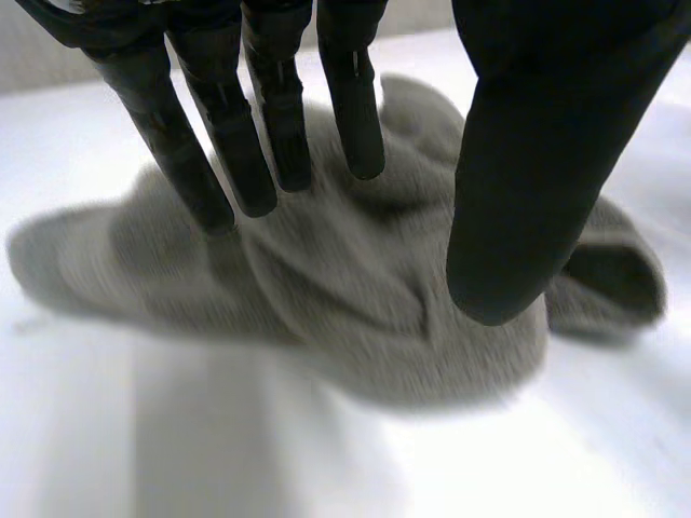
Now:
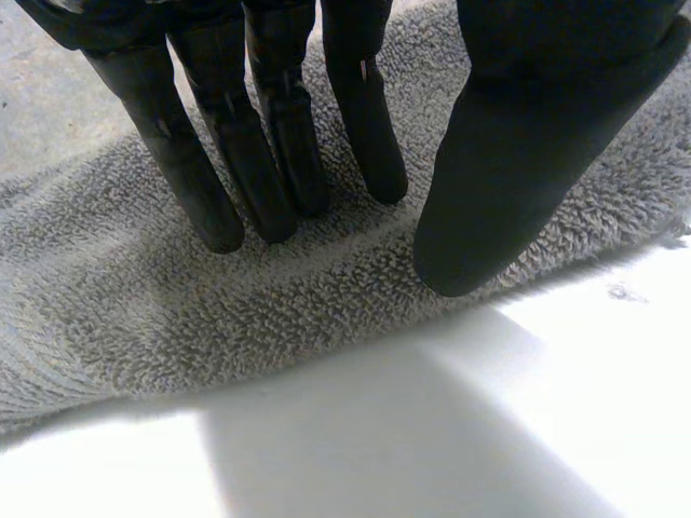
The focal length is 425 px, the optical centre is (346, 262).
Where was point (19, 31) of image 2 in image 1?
out of view
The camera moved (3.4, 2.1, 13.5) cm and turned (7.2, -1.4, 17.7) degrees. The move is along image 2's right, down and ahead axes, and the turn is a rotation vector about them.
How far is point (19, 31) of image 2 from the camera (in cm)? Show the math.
Same point in image 1: out of view, so can't triangulate
Depth ≈ 53.1 cm
